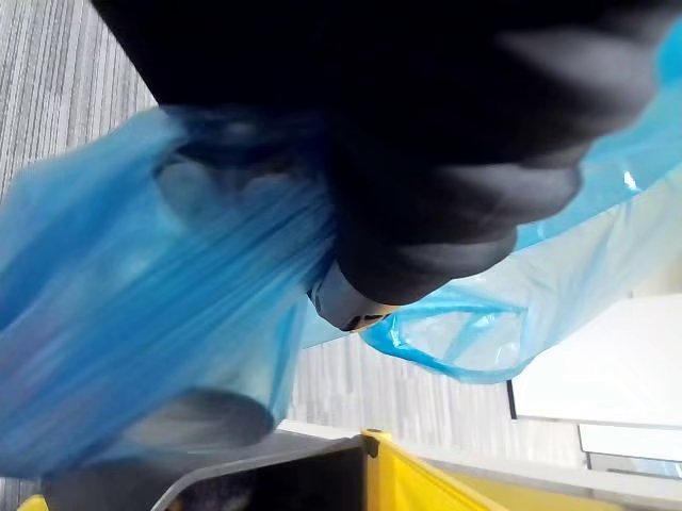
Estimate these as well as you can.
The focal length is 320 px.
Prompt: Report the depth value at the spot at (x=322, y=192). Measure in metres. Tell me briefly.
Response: I'd estimate 0.090 m.

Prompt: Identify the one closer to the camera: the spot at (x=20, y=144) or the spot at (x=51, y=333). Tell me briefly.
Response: The spot at (x=51, y=333) is nearer.

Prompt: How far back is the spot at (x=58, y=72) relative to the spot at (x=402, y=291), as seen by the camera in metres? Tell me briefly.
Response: About 0.464 m.

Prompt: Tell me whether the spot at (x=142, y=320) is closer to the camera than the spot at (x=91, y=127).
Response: yep

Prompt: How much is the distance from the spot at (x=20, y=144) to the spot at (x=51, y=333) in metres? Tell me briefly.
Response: Estimated: 0.644 m.

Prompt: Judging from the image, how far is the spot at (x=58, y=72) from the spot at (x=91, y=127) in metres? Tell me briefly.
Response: Around 0.100 m, point to point.

